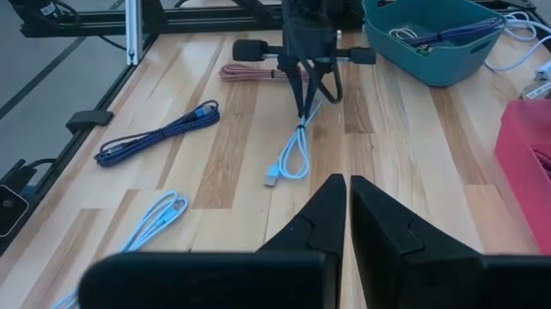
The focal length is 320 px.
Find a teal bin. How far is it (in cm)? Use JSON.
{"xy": [425, 9], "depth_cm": 58.4}
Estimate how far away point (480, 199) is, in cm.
35.8
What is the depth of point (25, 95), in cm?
189.0
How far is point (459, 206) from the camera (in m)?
0.353
